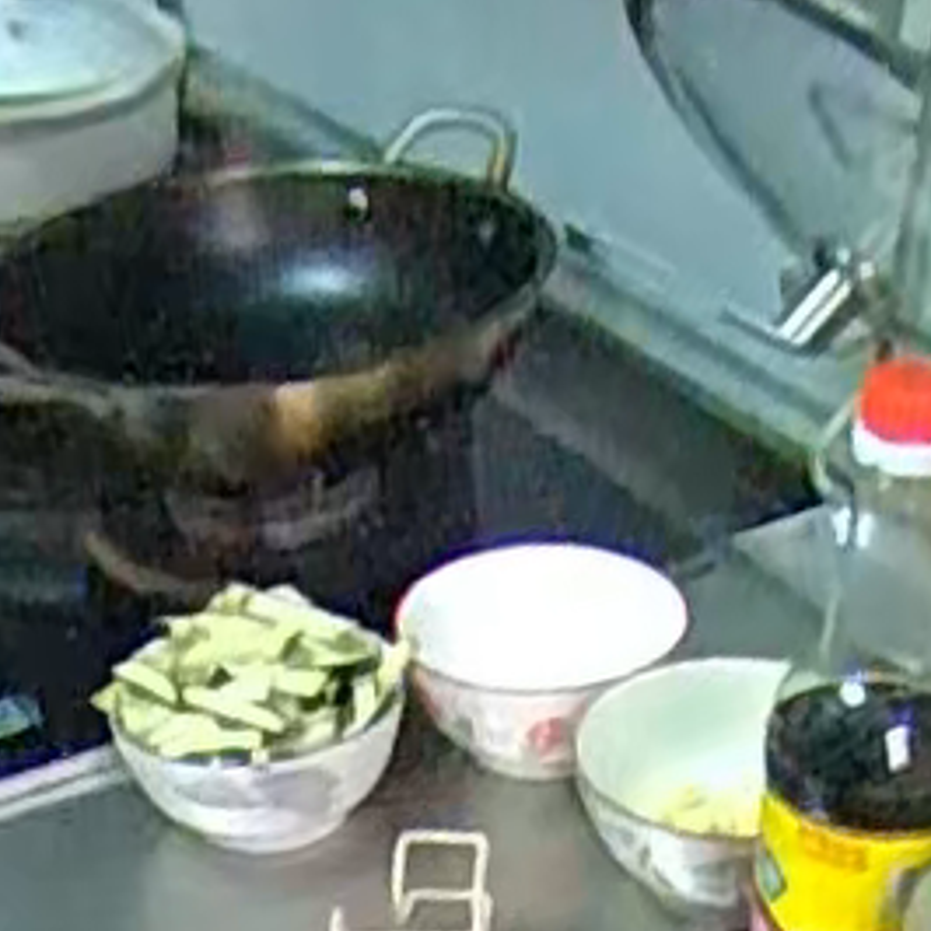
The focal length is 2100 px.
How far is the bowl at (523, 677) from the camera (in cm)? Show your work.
Edge pixels: (394, 627), (688, 627)
Real span ≈ 14.0 cm
Span in the image = 688 - 394 = 294 px
Distance from the camera = focal length * real span / span in the image = 2100 * 14.0 / 294 = 100.0 cm
